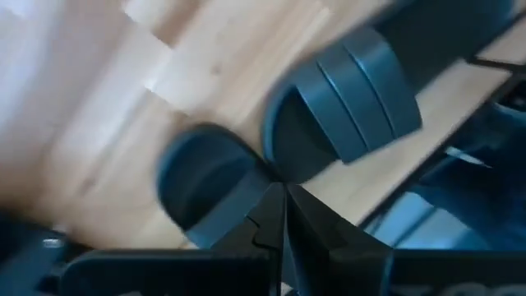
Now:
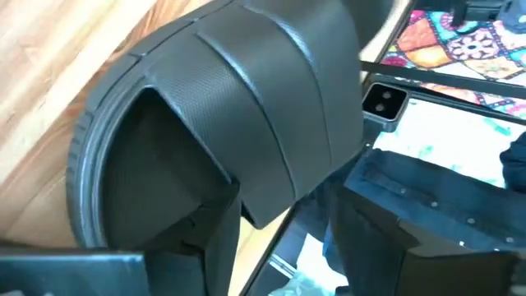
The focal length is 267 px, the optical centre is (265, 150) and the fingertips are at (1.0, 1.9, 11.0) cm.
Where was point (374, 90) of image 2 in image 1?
[520, 86]
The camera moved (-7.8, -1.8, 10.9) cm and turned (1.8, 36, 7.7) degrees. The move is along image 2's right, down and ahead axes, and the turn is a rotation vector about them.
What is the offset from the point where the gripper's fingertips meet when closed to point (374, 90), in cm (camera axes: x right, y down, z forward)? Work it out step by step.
Match in image 1: (520, 86)
Lens distortion: small
Without the rotation = (520, 86) rotated by (-1.8, -36, -7.7) degrees = (294, 96)
Parallax in x = 294 - 374 = -80 px
Pixels from centre = 294 - 265 = 29 px
Depth = (focal length × move right - pixels from centre × move ahead) / parallax = (267 × (-7.8) - 29 × 10.9) / (-80) = (-2082.6 - 316.1) / (-80) = -2398.7 / (-80) = 30.0 cm
Right of the camera ≈ 12.4 cm
Down from the camera ≈ -6.8 cm
From the fingertips = (right, down, depth) - fingertips = (12.4, -6.8, 30.0) - (1.0, 1.9, 11.0) = (11.4, -8.7, 19.0) cm
Is that point where the fingertips would close? no
